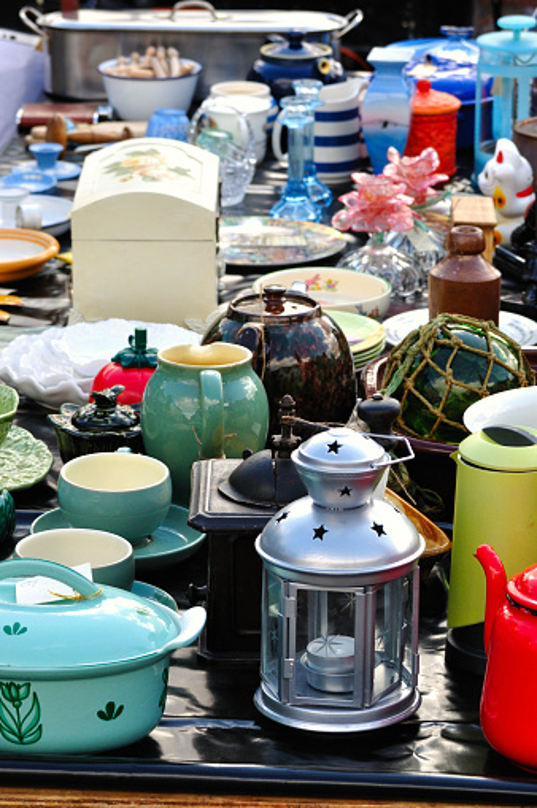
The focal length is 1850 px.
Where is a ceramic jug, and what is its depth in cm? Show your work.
Location: (202, 408)
Opposite edges: (173, 500), (237, 345)
Size in pixels = sqrt((237 - 173)**2 + (500 - 345)**2) = 168 px
Physical size ~ 14.8 cm
Distance from the camera = focal length * physical size / size in pixels = 1850 * 14.8 / 168 = 163.0 cm
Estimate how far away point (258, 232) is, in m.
2.569
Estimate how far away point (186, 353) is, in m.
1.672
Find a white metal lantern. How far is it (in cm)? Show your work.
Location: (340, 596)
Opposite edges: (337, 729), (343, 427)
Size in pixels = sqrt((343 - 337)**2 + (729 - 427)**2) = 302 px
Physical size ~ 22.0 cm
Distance from the camera = focal length * physical size / size in pixels = 1850 * 22.0 / 302 = 134.8 cm
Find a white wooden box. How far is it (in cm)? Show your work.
Location: (145, 232)
Opposite edges: (139, 319), (154, 138)
Size in pixels = sqrt((154 - 139)**2 + (319 - 138)**2) = 182 px
Physical size ~ 21.4 cm
Distance from the camera = focal length * physical size / size in pixels = 1850 * 21.4 / 182 = 217.5 cm
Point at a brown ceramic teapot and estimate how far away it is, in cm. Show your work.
Location: (293, 353)
Opposite edges: (239, 297), (350, 415)
Size in pixels = sqrt((350 - 239)**2 + (415 - 297)**2) = 162 px
Physical size ~ 15.0 cm
Distance from the camera = focal length * physical size / size in pixels = 1850 * 15.0 / 162 = 171.3 cm
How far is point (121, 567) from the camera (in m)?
1.458
